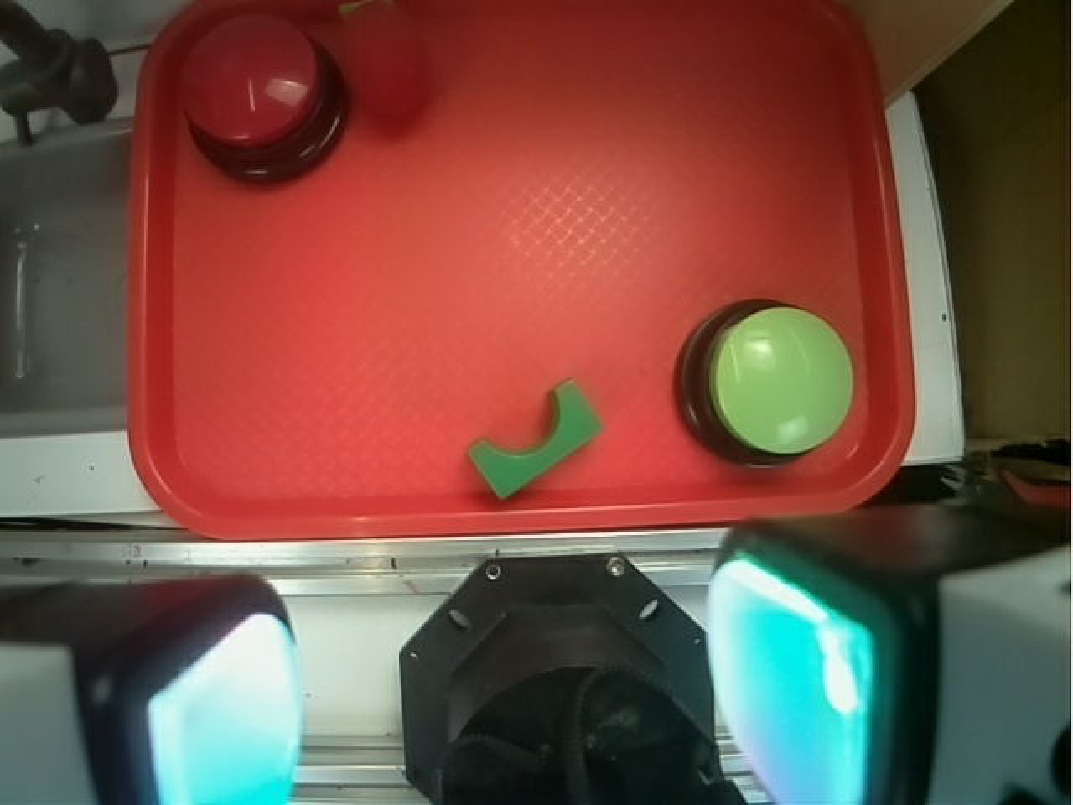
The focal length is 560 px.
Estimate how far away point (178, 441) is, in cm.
28.4
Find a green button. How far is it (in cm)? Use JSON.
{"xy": [778, 379], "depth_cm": 26.2}
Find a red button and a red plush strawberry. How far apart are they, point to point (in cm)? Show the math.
Red button: at (257, 93), depth ≈ 26.1 cm
Red plush strawberry: at (386, 59), depth ≈ 26.7 cm
Gap in the image plane ≈ 6.6 cm
Depth gap = 26.7 − 26.1 = 0.6 cm
Total distance = √(gap in the image plane² + depth gap²) = √(6.6² + 0.6²) = 6.6 cm
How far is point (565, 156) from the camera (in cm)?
29.9
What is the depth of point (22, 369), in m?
0.285
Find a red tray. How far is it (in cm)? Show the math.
Location: (502, 203)
Opposite edges: (129, 270), (902, 270)
Size in pixels = 902 − 129 = 773 px
Actual size ≈ 41.2 cm
Distance from the camera = focal length × actual size ÷ size in pixels = 560 × 41.2 ÷ 773 = 29.8 cm
